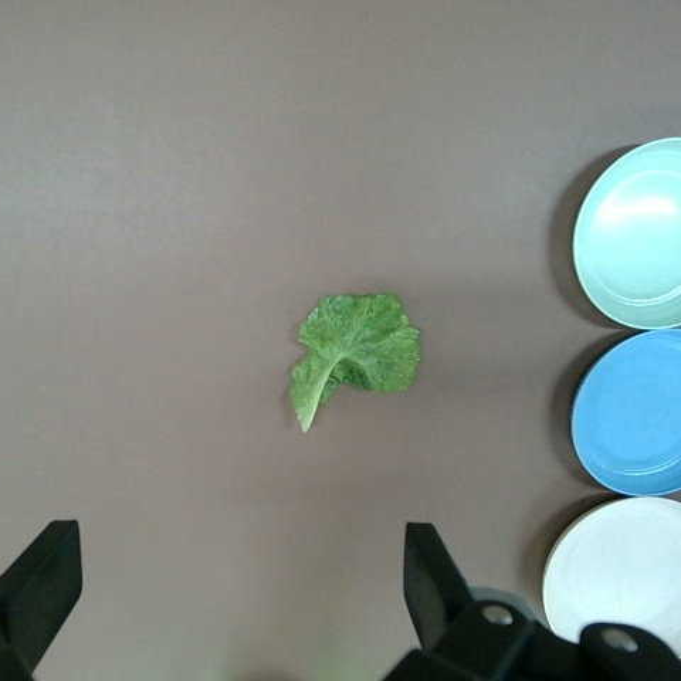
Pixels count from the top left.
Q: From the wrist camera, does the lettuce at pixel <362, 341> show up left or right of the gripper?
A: right
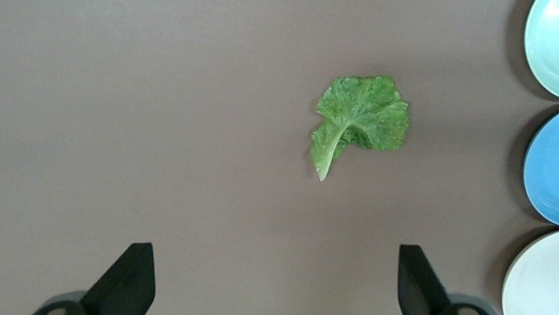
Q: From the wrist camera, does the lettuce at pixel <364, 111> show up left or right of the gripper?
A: right
